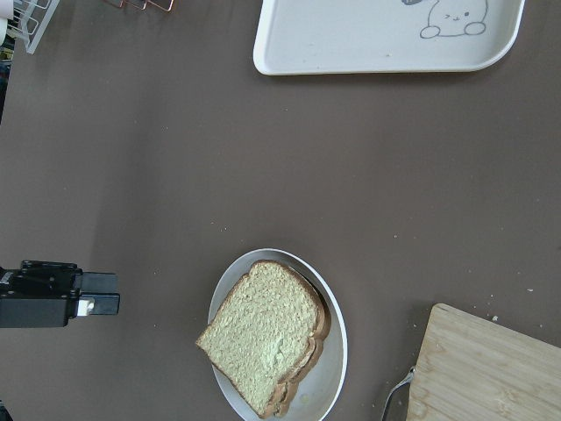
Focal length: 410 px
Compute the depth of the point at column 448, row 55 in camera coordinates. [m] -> 0.377
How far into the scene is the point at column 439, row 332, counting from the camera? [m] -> 0.348
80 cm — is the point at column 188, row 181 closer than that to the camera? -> yes
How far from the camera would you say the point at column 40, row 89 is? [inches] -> 40.3
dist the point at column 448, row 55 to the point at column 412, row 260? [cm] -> 19.4
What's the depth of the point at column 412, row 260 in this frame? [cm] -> 38.6
